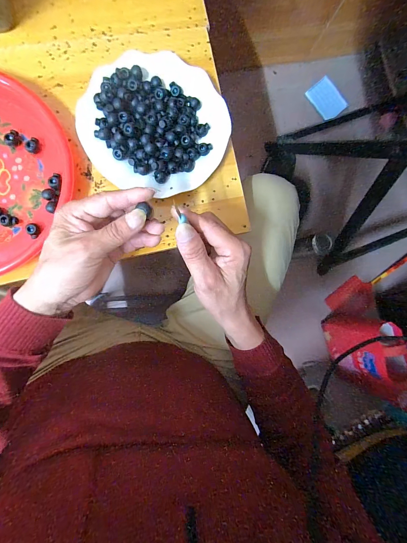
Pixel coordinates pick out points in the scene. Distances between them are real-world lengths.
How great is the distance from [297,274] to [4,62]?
3.082 feet

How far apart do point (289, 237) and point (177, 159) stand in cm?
21.6

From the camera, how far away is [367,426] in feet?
1.99

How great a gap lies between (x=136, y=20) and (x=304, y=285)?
2.875ft

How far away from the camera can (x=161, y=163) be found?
32.5 cm

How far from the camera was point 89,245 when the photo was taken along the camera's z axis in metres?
0.23

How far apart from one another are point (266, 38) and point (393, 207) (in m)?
0.66

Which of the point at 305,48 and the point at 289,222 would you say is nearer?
the point at 289,222

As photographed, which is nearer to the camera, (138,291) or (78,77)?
(78,77)

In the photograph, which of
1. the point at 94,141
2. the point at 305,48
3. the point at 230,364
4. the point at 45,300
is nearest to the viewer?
the point at 45,300

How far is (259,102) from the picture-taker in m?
0.88

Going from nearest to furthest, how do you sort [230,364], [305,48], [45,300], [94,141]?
1. [45,300]
2. [94,141]
3. [230,364]
4. [305,48]

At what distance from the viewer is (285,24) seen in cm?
76.0

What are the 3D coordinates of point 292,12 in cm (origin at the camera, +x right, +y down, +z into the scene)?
(26.1, -75.4, 73.6)

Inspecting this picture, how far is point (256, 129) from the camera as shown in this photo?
0.91 m

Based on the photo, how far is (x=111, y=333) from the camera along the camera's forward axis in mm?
440

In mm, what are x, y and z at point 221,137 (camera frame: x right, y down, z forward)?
(24, -178, 340)

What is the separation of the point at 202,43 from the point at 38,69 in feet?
0.74

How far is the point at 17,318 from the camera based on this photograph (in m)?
0.24

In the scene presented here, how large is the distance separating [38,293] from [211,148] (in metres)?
0.27

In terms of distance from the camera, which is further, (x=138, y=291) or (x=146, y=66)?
(x=138, y=291)

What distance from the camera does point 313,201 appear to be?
869 mm

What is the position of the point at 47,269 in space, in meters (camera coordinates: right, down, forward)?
(-0.138, -0.002, 0.231)
